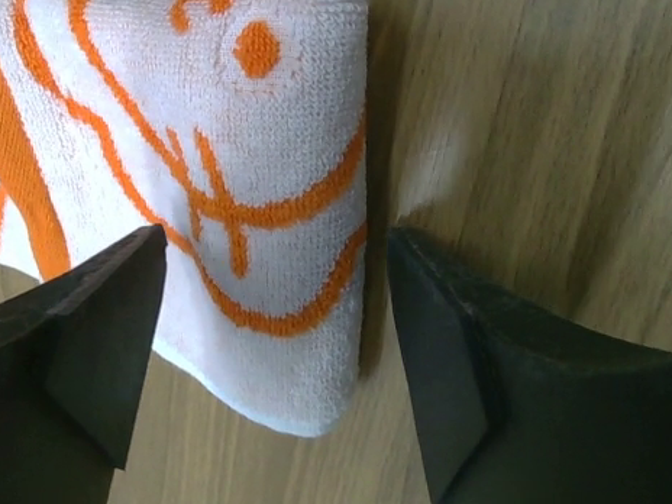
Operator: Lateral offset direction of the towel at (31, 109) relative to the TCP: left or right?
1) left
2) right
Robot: 1) left
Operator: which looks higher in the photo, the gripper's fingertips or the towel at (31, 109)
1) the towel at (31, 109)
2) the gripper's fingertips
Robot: 1) the towel at (31, 109)
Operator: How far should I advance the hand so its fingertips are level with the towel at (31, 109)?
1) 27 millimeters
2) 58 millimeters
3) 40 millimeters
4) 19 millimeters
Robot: 3) 40 millimeters
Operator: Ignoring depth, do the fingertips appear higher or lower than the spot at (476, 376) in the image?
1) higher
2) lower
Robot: 1) higher
